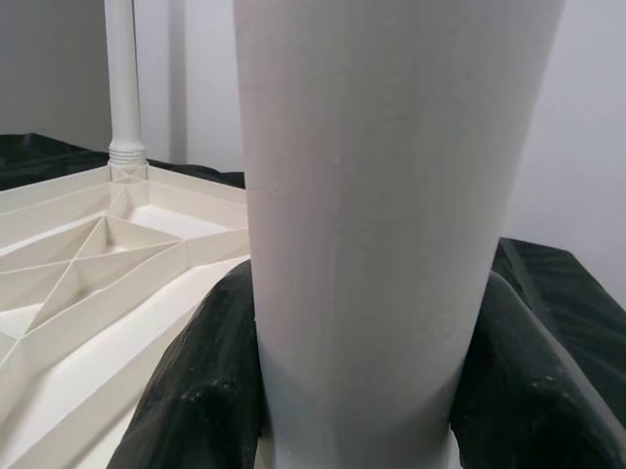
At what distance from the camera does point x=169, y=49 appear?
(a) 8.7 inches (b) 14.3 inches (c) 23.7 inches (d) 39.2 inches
c

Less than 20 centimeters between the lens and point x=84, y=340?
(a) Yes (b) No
b

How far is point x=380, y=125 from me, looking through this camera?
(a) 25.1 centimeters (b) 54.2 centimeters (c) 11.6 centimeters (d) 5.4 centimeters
d

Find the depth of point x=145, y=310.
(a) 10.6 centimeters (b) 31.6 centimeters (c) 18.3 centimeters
b

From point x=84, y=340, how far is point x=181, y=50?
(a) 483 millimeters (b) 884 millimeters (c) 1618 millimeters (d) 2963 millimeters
a

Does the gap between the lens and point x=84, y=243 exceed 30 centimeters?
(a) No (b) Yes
b

